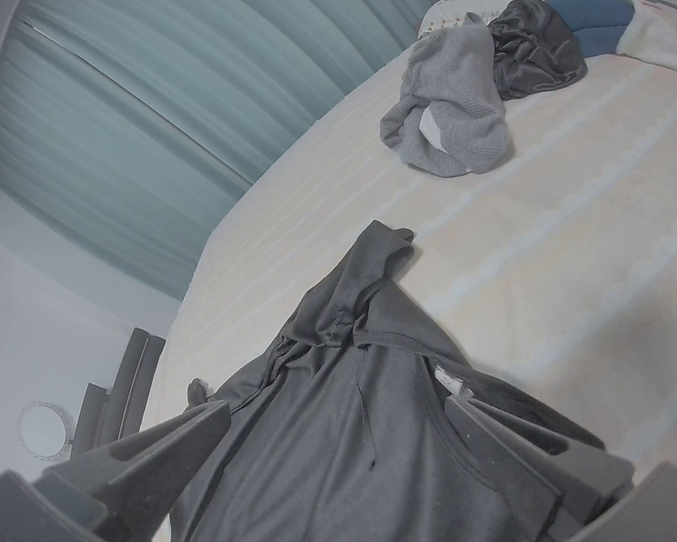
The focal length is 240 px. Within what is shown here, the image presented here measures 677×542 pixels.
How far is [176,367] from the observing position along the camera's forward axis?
562mm

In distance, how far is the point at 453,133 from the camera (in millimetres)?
206

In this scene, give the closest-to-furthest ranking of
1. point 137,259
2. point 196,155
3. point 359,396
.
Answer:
point 359,396 < point 196,155 < point 137,259

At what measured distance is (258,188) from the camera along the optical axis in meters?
1.000

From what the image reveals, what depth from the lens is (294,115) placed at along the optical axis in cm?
117.8

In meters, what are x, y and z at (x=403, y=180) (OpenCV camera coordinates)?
(0.085, -0.118, 0.296)

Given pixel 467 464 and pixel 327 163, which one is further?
pixel 327 163

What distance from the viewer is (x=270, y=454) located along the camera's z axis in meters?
0.198

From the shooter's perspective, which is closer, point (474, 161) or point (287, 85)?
point (474, 161)

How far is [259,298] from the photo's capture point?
397mm

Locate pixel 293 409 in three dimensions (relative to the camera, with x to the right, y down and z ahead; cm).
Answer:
(-4.4, 13.5, 20.9)

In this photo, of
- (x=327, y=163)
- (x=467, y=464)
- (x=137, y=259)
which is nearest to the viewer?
(x=467, y=464)

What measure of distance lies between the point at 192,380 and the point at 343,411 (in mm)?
438

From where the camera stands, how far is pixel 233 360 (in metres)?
0.353

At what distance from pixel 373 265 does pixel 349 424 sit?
0.451 ft

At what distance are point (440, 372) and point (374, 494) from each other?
3.93 inches

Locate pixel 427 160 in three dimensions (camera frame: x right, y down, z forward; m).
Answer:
(0.102, -0.126, 0.249)

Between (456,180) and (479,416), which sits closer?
(479,416)

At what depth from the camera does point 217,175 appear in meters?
1.359

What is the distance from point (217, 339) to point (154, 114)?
57.66 inches

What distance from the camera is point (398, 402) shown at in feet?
0.506

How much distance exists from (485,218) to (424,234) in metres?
0.060

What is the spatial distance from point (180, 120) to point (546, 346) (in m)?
1.692
